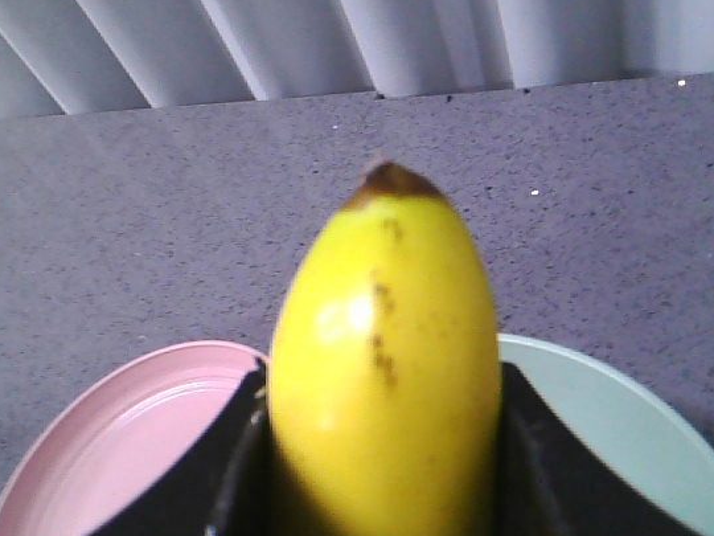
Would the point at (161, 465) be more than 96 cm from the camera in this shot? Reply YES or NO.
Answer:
NO
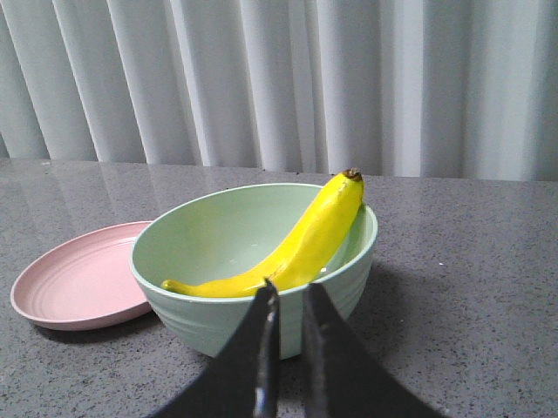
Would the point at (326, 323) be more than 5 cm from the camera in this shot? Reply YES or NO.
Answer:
YES
